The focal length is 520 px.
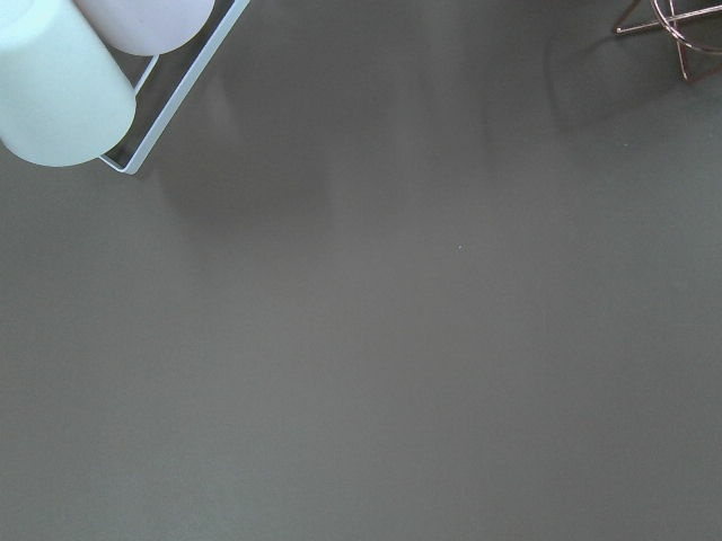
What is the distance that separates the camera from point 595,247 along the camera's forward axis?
358mm

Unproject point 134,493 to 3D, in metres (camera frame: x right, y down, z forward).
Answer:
(-0.169, 0.164, 0.391)

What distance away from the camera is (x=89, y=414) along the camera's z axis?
391 mm

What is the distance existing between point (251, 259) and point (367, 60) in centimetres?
16.1

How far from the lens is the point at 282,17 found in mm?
365

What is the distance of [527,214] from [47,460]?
1.302ft

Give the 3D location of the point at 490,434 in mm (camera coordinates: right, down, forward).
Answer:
(91, 114, 370)

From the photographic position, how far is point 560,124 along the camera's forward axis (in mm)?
356

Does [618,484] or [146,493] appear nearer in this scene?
[618,484]

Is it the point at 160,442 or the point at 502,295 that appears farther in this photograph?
the point at 160,442

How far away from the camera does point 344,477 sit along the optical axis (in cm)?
37.9

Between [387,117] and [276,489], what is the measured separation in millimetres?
279

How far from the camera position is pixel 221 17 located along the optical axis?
36.3 cm

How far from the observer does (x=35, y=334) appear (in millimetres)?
390

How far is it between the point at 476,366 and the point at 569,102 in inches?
7.54

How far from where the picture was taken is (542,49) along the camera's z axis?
35.4cm

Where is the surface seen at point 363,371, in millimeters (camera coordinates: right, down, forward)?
(2, 70, 374)

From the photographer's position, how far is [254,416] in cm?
38.2

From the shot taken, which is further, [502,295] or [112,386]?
[112,386]

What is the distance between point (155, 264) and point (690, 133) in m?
0.382

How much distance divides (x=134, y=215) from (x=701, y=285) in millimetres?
398
